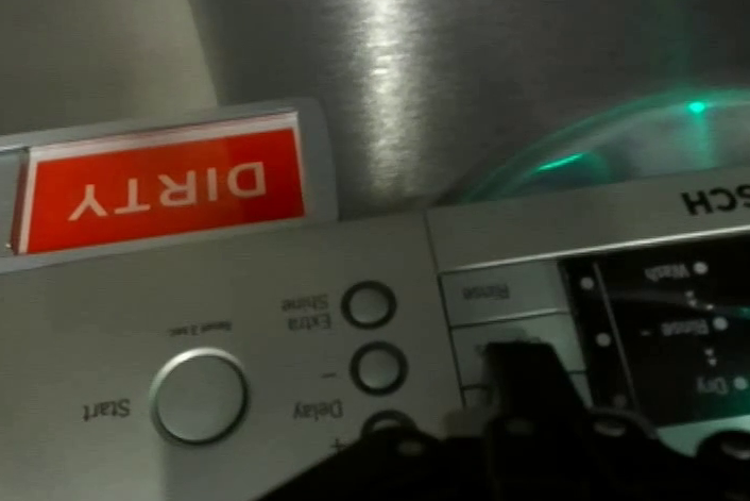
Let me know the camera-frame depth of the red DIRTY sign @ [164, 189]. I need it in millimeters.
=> Roughly 218 millimeters.
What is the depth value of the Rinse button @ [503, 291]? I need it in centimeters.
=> Roughly 18.7 centimeters.
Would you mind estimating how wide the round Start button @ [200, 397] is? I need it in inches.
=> Roughly 0.9 inches.
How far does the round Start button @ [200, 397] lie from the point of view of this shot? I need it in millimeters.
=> Roughly 178 millimeters.
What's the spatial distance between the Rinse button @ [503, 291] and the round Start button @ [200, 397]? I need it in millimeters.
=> Roughly 75 millimeters.
